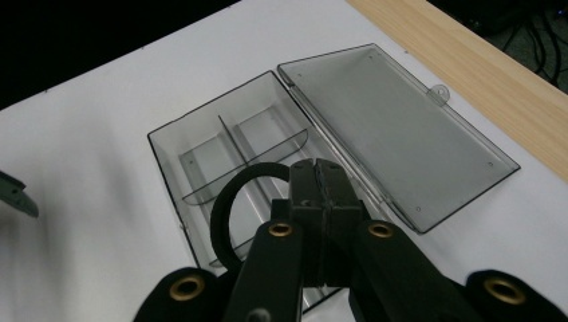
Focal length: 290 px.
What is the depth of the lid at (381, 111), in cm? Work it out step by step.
Physical size ≈ 18.4 cm
Opposite edges: (327, 54), (467, 202)
Apparent size = √((467 - 327)² + (202 - 54)²) = 204 px
Distance from the camera = focal length × physical size / apparent size = 290 × 18.4 / 204 = 26.2 cm
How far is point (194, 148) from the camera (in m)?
0.290
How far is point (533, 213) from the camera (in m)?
0.216
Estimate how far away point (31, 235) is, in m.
0.275
